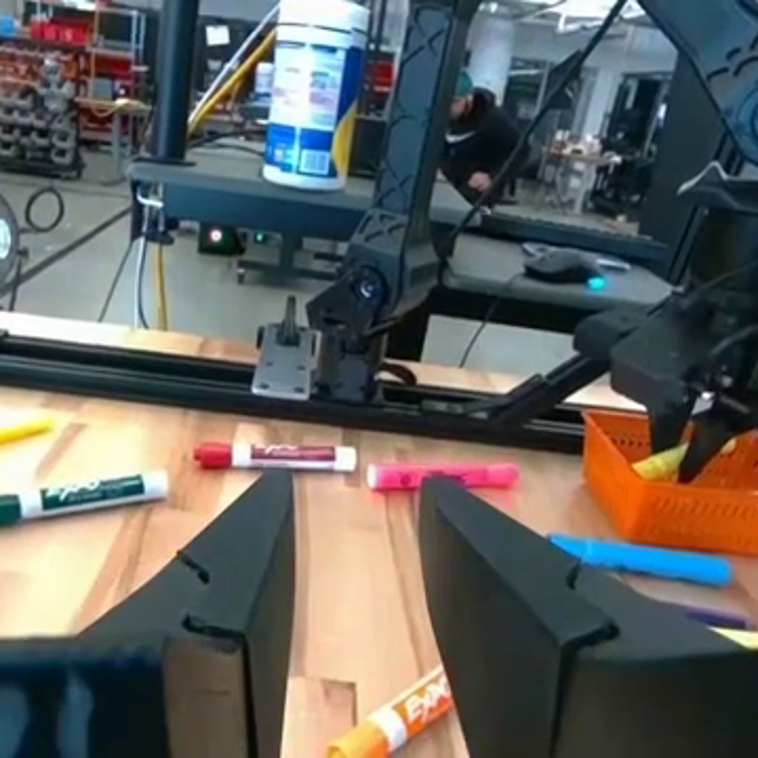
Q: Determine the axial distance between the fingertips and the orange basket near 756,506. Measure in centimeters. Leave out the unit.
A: 29.3
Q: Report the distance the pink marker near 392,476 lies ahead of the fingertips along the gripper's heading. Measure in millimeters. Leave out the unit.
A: 337
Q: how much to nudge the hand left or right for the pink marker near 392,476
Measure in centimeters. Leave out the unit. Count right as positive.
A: 5.2
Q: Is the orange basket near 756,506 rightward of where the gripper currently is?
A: yes
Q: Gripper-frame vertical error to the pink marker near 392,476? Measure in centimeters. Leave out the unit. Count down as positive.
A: 17.1
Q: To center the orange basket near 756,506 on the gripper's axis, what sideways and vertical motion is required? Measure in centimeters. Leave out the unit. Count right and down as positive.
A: [28.6, 17.0]
